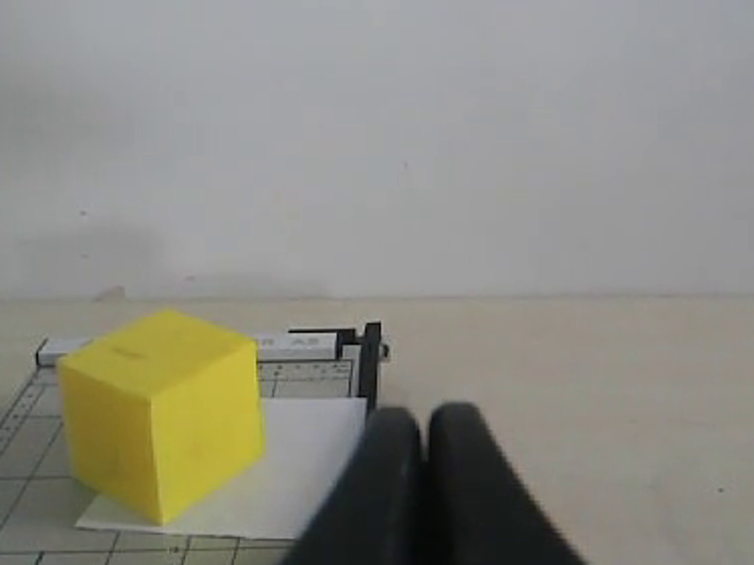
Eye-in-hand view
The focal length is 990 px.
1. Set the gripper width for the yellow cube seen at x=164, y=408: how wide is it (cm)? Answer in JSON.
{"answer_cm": 8}
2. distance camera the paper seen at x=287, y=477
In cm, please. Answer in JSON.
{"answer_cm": 44}
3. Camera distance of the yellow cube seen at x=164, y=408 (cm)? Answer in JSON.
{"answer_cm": 40}
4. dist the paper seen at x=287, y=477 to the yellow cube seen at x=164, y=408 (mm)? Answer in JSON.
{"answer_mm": 72}
